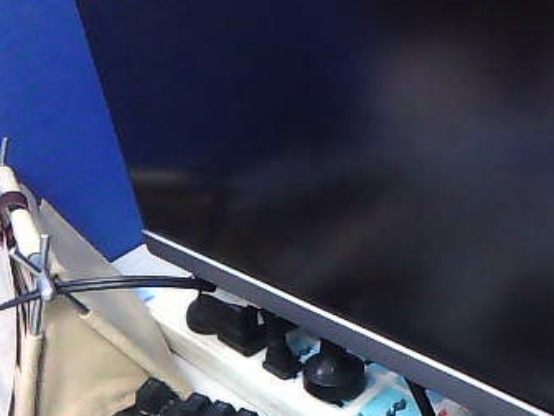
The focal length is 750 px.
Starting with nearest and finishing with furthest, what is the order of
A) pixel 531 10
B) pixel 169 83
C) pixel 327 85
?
pixel 531 10 → pixel 327 85 → pixel 169 83

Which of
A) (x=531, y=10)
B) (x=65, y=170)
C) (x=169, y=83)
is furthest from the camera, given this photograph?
(x=65, y=170)

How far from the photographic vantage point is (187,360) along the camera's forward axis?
545mm

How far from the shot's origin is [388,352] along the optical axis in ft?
1.040

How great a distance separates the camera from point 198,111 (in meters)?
0.348

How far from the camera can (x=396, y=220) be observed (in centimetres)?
27.7

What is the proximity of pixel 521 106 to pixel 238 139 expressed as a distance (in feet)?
0.486

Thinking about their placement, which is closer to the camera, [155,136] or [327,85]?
[327,85]

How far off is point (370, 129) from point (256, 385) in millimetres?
266

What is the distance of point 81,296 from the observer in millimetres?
448

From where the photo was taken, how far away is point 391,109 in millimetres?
254

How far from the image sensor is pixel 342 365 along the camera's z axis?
0.447 meters

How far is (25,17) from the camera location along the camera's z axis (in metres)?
0.612

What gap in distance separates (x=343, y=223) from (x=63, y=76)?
415mm

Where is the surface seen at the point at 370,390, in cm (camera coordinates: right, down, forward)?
(5.7, 11.2, 45.4)

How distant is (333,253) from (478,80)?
11.7 cm

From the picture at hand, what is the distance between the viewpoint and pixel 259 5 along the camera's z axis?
0.282 metres

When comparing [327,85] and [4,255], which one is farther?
[4,255]

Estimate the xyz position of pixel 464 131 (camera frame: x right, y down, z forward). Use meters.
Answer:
(0.059, -0.024, 0.234)

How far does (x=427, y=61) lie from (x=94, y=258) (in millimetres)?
367

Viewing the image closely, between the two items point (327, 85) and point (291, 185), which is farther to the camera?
point (291, 185)

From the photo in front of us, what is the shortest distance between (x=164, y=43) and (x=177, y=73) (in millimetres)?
14

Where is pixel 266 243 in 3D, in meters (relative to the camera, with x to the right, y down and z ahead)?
(-0.005, 0.017, 0.355)
